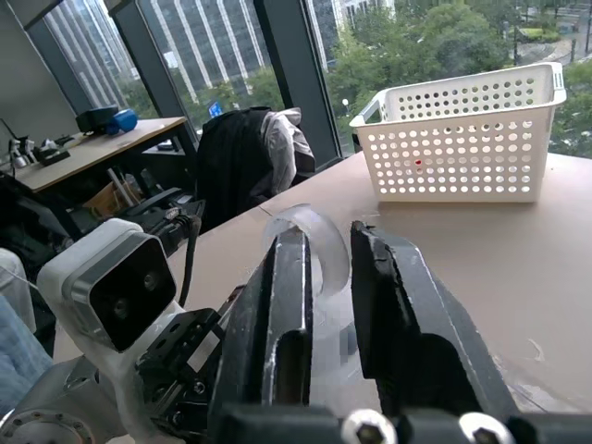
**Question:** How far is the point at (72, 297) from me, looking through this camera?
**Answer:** Roughly 140mm from the viewpoint.

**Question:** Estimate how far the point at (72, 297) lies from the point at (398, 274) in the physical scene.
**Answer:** About 126mm apart.

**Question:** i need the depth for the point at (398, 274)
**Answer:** The depth is 71mm.

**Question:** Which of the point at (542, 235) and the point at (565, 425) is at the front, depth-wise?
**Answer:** Closer: the point at (565, 425)

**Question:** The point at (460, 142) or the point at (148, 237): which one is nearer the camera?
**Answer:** The point at (148, 237) is closer to the camera.

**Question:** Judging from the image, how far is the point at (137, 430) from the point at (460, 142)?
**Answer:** They're about 439mm apart.

